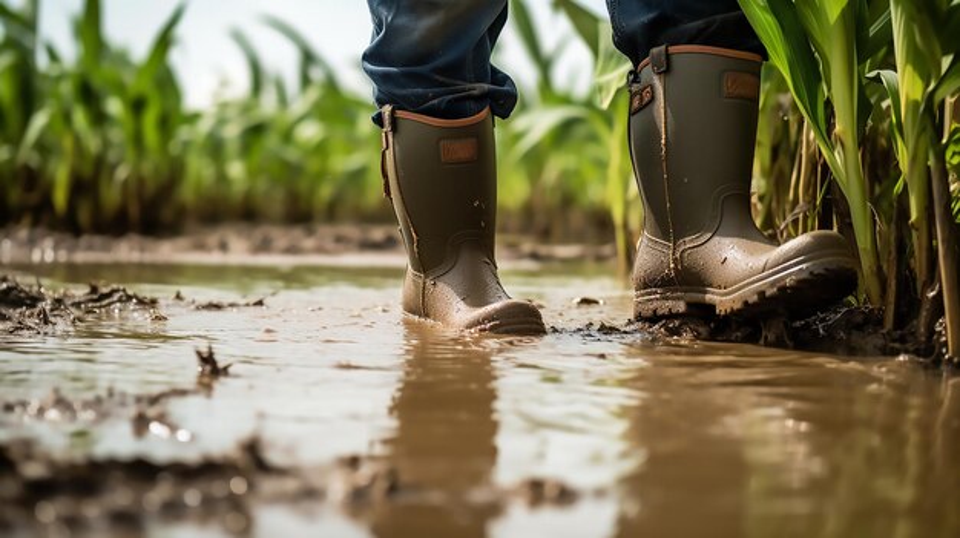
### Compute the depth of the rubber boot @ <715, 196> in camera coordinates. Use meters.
About 2.341 m.

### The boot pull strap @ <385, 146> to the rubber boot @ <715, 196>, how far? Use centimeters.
About 48.5 cm, straight-line.

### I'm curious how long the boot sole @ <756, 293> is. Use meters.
That's around 0.274 m.

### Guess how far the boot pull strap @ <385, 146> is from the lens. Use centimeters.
It's about 252.6 cm away.

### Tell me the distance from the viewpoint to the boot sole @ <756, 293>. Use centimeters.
It's about 219.2 cm away.

